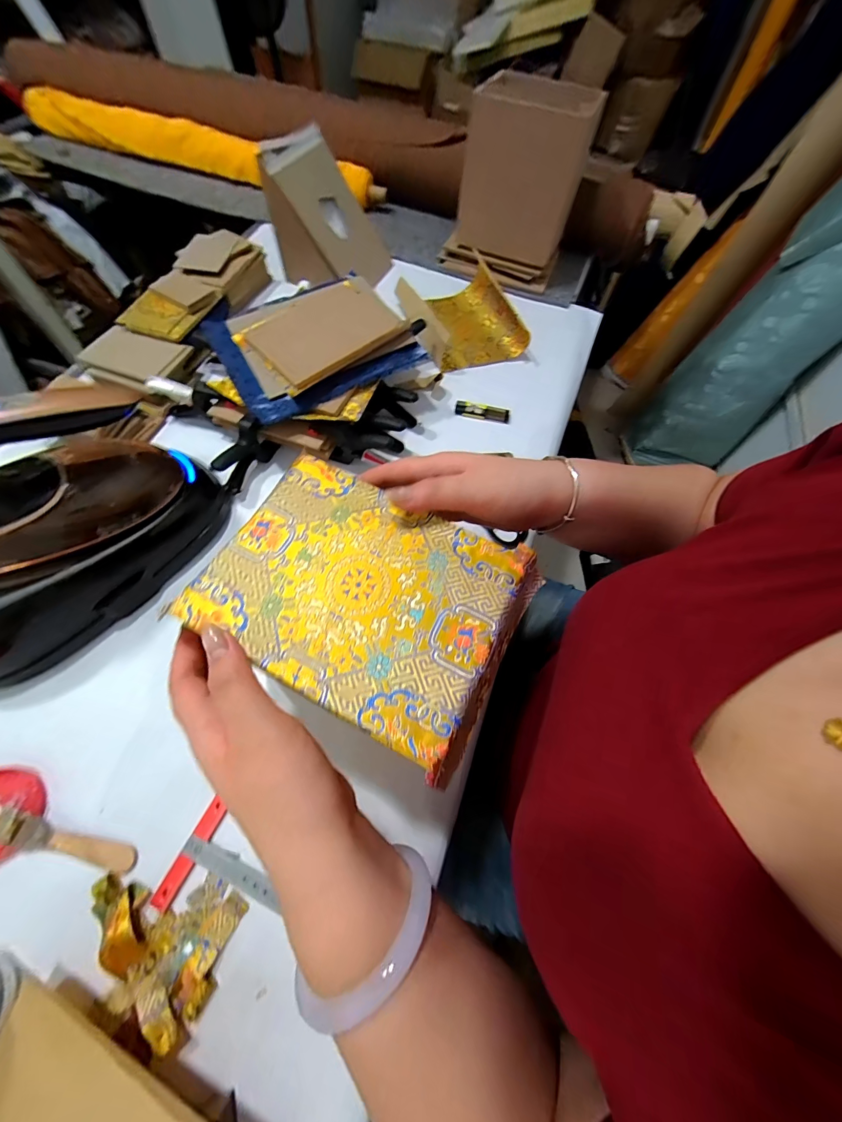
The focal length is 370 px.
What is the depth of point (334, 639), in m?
0.237
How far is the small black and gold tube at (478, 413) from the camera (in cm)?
56.3
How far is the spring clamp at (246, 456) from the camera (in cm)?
46.4
